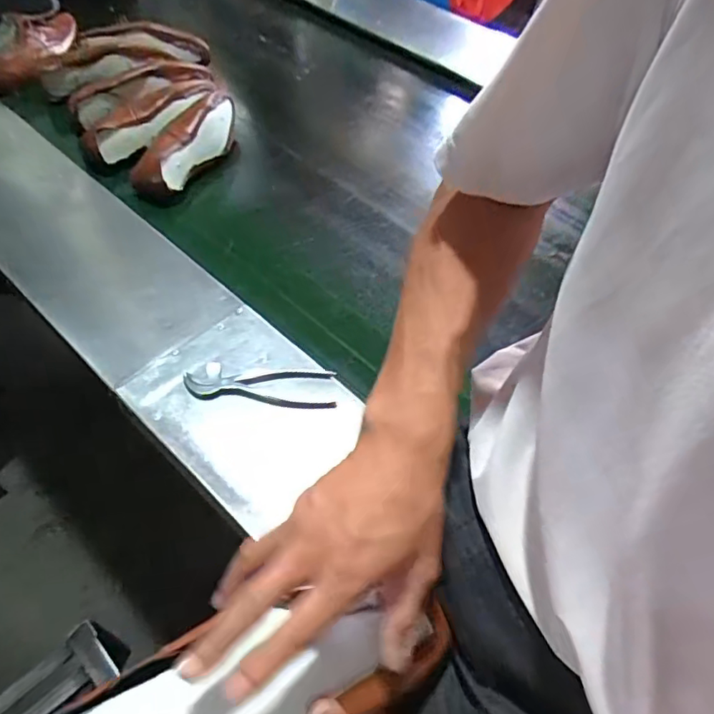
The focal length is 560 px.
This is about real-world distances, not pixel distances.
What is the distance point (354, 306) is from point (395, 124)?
0.733 metres

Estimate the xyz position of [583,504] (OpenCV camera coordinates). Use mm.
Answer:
(119, 80, 305)

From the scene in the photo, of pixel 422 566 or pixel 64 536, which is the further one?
pixel 64 536

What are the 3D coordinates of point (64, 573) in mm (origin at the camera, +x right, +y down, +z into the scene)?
(-654, 483, 1176)

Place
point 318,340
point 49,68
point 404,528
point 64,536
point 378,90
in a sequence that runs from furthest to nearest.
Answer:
point 378,90, point 64,536, point 49,68, point 318,340, point 404,528

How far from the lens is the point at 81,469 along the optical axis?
1374 mm

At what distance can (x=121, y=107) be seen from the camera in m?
1.018

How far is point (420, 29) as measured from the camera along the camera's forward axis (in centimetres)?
138.8

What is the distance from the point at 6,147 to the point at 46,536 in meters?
0.851

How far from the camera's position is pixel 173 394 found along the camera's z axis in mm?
700

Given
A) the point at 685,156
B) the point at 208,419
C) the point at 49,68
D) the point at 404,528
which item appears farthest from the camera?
the point at 49,68

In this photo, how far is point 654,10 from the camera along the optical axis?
263 millimetres

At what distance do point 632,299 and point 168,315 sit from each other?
2.116ft

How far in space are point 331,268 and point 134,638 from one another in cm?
86.1

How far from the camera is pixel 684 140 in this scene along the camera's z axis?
24.2 centimetres

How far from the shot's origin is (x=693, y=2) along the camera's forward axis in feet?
0.770

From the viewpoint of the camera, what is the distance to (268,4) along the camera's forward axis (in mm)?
1433

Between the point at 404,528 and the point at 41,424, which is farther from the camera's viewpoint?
the point at 41,424

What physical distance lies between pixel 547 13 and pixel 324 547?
0.989 ft

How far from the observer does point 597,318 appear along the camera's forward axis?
28.7cm

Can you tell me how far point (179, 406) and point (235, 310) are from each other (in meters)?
0.175

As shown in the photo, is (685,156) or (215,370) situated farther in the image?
(215,370)

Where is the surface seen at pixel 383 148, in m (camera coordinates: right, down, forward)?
(0.060, -0.515, 1.478)
